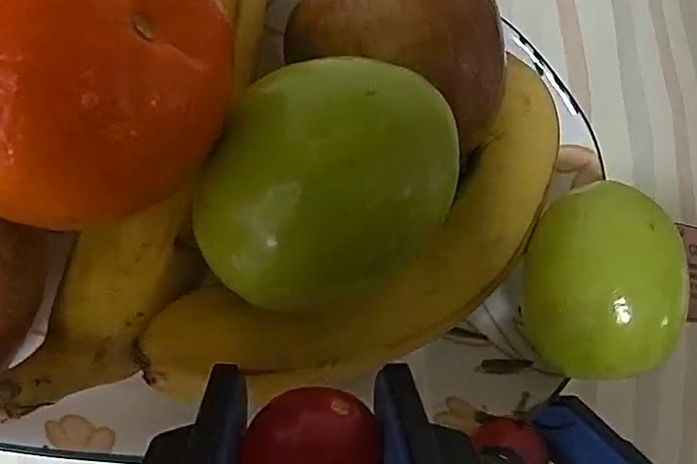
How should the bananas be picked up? Gently, to avoid bruising them
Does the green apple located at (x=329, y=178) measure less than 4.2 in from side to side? yes
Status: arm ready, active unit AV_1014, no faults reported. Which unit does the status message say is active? AV_1014
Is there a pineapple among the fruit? No, there isn't one
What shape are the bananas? They are long and curved.
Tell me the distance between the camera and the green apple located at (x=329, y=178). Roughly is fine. I'd say 4 in.
